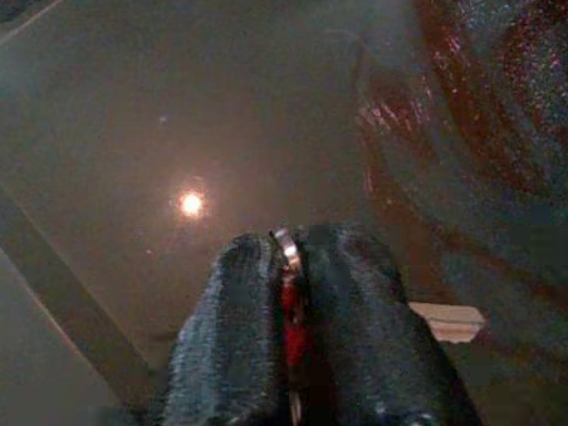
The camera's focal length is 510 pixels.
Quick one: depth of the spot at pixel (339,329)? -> I'd estimate 7.0 cm.
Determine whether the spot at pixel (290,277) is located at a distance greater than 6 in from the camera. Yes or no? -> No
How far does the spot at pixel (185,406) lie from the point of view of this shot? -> Looks like 6.0 cm.
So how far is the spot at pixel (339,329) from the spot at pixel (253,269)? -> Straight line: 1.8 cm.
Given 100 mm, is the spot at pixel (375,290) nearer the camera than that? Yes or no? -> Yes
